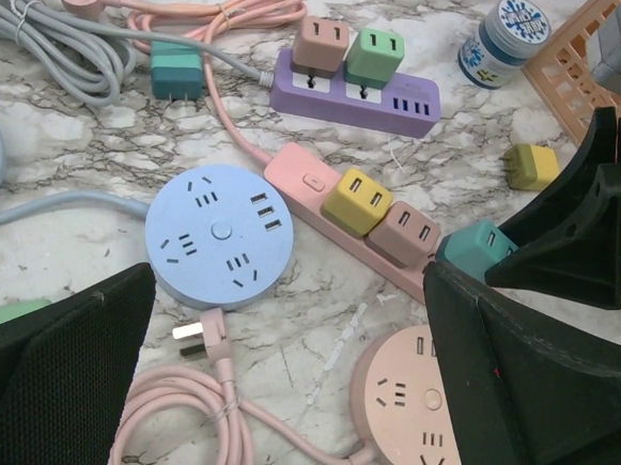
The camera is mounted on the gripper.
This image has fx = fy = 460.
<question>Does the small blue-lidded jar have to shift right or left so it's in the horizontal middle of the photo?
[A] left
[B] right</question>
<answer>[A]</answer>
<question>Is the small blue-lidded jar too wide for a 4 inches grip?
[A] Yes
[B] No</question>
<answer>[B]</answer>
